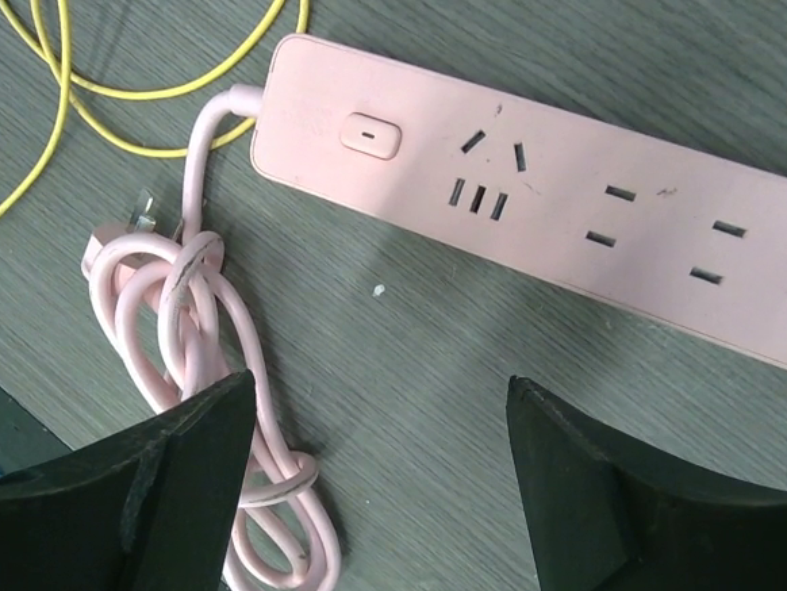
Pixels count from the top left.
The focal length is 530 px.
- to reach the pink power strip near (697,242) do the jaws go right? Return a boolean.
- true
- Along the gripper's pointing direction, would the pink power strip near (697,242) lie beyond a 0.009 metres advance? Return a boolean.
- true
